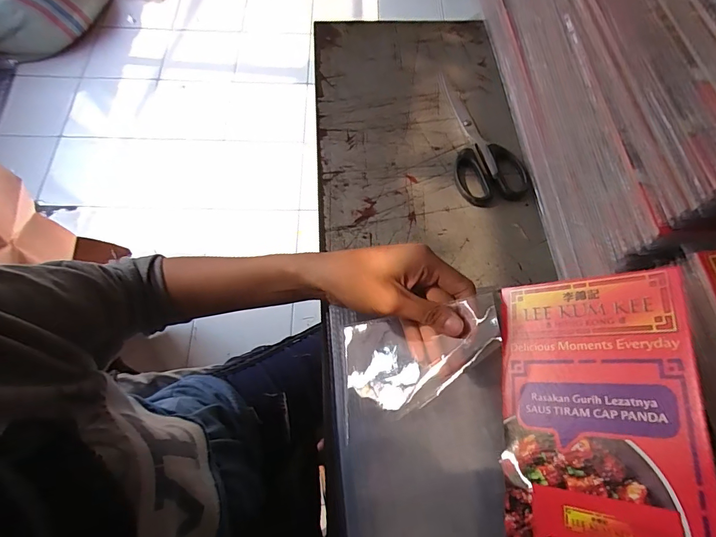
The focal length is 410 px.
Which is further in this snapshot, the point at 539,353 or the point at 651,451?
the point at 539,353

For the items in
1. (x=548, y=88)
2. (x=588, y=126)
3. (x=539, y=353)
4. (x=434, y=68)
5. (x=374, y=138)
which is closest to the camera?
(x=539, y=353)

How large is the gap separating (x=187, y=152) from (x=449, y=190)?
1368 mm

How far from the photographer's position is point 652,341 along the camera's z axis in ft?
0.740

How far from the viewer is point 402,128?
0.470 metres

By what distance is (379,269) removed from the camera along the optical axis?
0.907 ft

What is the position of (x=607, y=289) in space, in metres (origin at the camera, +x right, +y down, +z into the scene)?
(0.154, 0.013, 0.251)

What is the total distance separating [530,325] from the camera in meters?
0.276

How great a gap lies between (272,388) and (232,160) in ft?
4.019

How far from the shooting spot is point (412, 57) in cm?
51.3

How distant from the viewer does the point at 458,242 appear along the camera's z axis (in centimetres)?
40.7

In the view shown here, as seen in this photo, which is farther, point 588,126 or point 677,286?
point 588,126

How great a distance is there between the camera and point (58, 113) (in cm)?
163.1

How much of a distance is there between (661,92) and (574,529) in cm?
27.7

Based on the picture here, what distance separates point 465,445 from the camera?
1.009 ft

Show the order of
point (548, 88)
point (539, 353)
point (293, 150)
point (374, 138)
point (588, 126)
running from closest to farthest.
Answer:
point (539, 353)
point (588, 126)
point (548, 88)
point (374, 138)
point (293, 150)

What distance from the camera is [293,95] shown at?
1678mm

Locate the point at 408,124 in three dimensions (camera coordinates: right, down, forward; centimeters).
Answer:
(5.9, -16.7, 47.0)

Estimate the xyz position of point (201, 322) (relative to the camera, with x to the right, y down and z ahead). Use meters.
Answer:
(-0.461, 0.160, 1.197)

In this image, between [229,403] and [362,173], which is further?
[229,403]

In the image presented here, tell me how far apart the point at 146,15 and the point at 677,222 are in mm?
2247

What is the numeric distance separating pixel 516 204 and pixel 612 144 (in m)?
0.119

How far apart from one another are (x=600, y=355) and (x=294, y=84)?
166.7 centimetres
